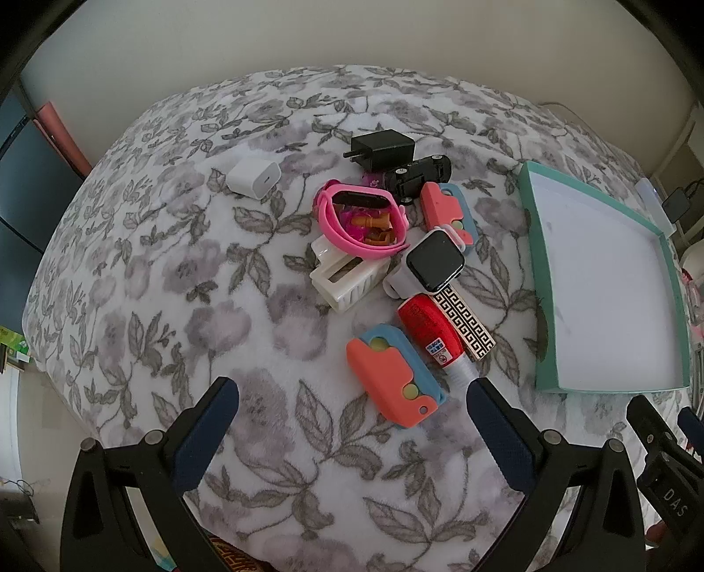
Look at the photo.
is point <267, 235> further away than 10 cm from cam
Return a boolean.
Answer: true
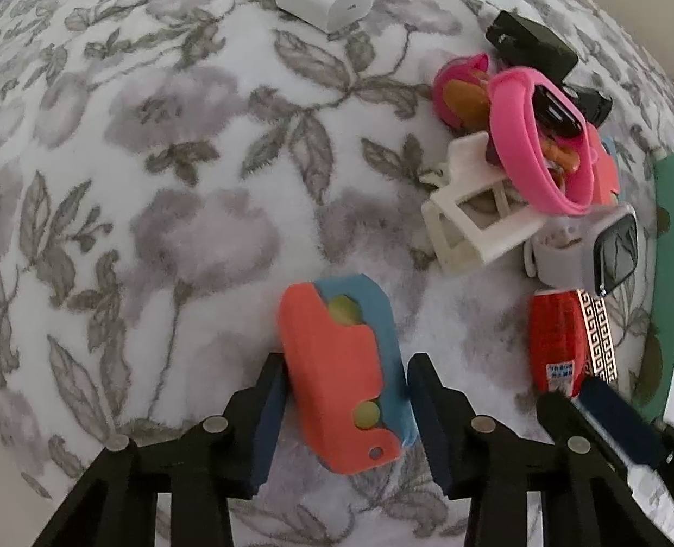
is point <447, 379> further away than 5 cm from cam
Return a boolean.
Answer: true
